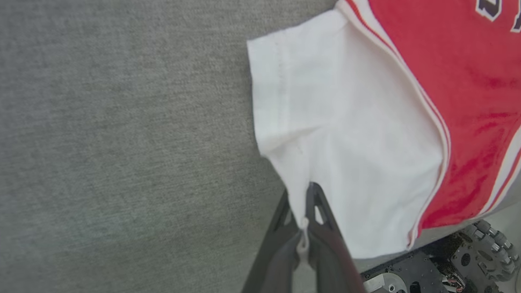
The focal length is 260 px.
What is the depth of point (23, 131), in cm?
9.9
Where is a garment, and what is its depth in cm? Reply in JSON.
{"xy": [419, 97], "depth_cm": 14.8}
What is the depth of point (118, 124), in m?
0.110
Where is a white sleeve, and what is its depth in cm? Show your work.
Pixel: (348, 137)
Edge pixels: (289, 28), (405, 248)
Apparent size = √((405 − 289)² + (248 − 28)²) = 249 px
True size ≈ 14.4 cm
Distance = focal length × true size / apparent size = 260 × 14.4 / 249 = 15.0 cm
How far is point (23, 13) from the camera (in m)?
0.092
